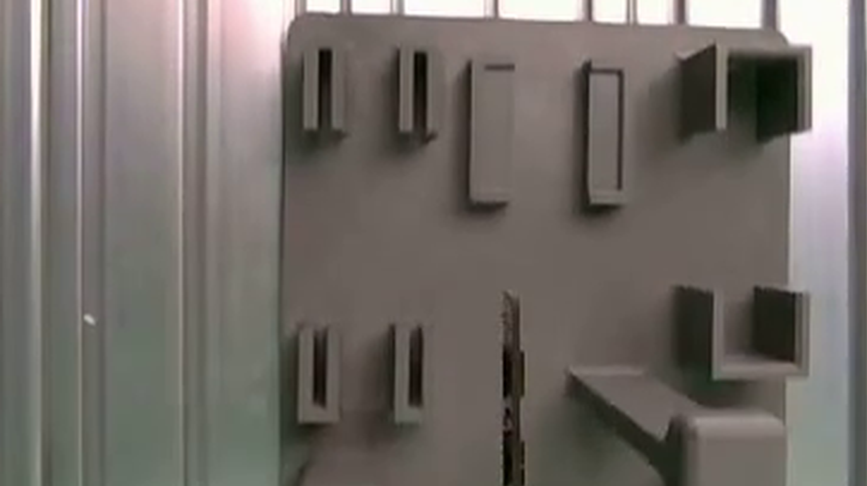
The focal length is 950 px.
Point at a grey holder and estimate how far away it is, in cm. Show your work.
Position in the image: (592, 171)
Edge pixels: (283, 290), (789, 290)
Size in pixels = 789 - 283 = 506 px
Physical size ≈ 19.8 cm
Depth = focal length × physical size / size in pixels = 950 × 19.8 / 506 = 37.2 cm
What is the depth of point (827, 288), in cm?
40.2
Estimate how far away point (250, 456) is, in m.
0.383
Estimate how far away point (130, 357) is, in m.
0.379
